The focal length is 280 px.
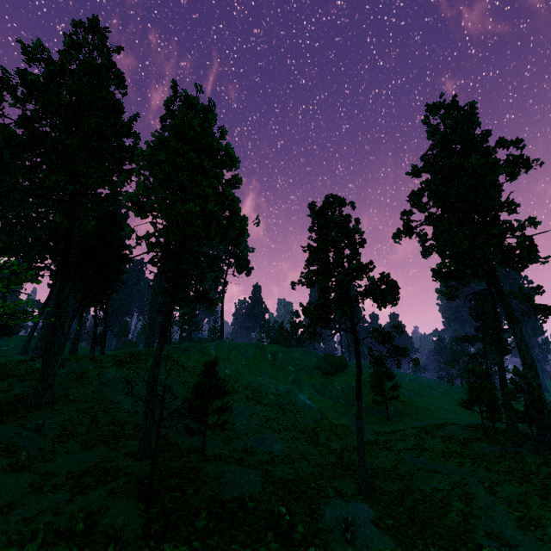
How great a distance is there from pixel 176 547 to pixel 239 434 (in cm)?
1738

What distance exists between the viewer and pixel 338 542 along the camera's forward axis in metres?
10.4

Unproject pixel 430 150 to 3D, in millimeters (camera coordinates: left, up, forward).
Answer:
(-22367, 18131, 39875)

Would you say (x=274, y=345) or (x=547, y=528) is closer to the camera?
(x=547, y=528)

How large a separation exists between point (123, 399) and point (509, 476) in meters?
28.1

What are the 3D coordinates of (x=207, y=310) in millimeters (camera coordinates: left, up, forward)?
(4887, -2521, 19922)

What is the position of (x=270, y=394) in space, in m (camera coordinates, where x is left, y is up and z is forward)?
(0.61, -15.41, 35.59)

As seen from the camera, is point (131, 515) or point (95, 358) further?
point (95, 358)

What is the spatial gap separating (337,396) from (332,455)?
18.2 meters

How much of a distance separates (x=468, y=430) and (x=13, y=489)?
111 ft

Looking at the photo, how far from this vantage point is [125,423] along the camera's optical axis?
1923cm

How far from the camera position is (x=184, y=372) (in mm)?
31328

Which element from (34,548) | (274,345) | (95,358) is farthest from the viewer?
(274,345)

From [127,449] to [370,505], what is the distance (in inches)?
570

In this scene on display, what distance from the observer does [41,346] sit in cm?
3159

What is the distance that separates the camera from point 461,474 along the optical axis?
64.1 feet

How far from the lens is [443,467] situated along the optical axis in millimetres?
20781

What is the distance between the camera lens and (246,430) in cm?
2552

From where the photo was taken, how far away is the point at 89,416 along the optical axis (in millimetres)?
18984

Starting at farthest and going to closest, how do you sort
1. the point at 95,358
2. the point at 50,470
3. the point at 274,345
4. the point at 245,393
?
the point at 274,345 > the point at 245,393 > the point at 95,358 > the point at 50,470

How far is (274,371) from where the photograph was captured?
4712cm

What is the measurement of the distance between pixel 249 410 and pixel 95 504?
1991 centimetres

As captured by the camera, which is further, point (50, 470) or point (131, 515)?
point (50, 470)
